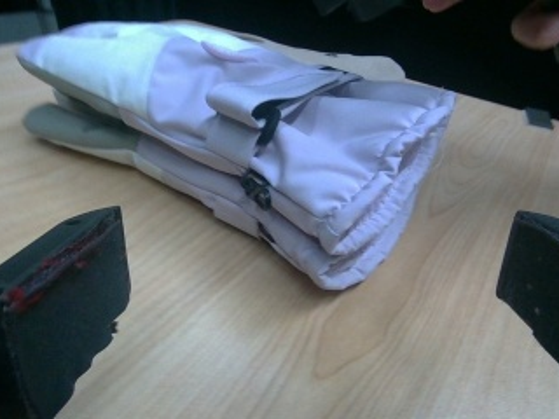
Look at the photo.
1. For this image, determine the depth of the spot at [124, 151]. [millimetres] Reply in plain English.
From where the picture was taken, the spot at [124, 151] is about 220 millimeters away.
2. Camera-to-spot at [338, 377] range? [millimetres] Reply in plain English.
The depth of the spot at [338, 377] is 137 millimeters.
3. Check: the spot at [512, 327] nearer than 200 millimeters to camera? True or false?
True.
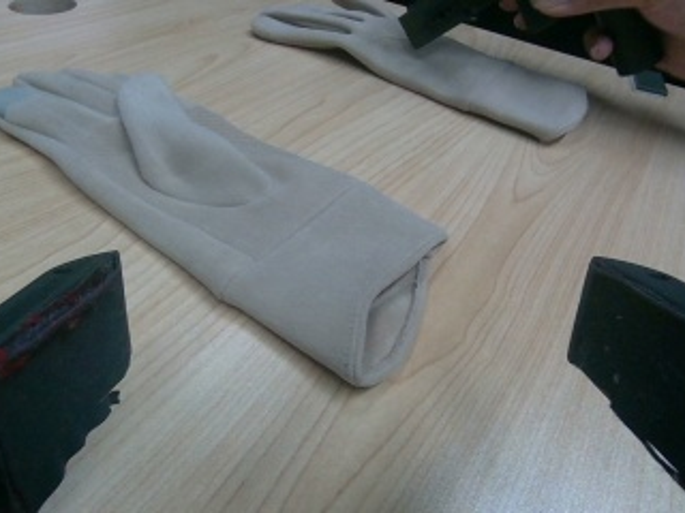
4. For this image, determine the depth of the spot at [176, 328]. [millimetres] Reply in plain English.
From where the picture was taken, the spot at [176, 328] is about 152 millimeters away.
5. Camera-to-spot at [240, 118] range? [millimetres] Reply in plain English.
The depth of the spot at [240, 118] is 260 millimeters.
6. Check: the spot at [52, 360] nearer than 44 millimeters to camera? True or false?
False.
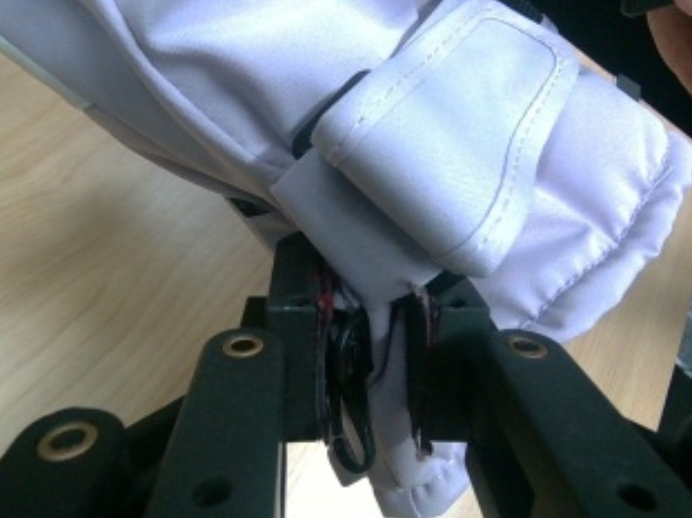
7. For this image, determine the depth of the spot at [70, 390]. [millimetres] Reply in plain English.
From where the picture was taken, the spot at [70, 390] is about 176 millimeters away.
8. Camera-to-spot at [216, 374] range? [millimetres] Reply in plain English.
The depth of the spot at [216, 374] is 65 millimeters.
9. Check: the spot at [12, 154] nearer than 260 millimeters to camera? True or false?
True.
